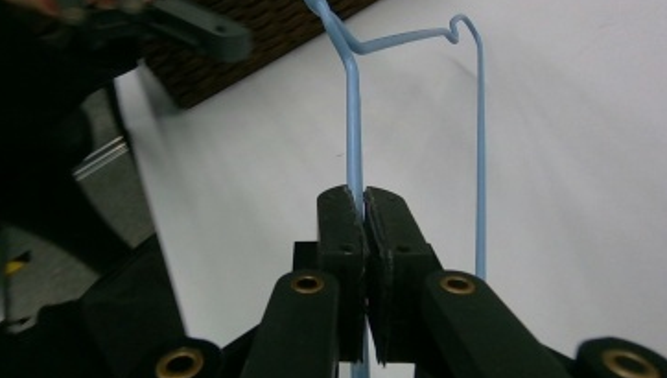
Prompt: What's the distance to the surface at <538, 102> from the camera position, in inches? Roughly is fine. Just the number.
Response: 12

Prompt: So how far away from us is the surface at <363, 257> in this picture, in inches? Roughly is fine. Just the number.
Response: 3

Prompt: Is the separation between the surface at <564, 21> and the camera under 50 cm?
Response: yes

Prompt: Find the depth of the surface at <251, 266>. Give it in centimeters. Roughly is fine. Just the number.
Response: 30

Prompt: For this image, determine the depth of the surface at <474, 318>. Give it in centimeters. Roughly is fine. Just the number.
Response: 6

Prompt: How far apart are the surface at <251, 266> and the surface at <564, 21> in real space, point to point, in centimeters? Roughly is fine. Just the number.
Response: 33

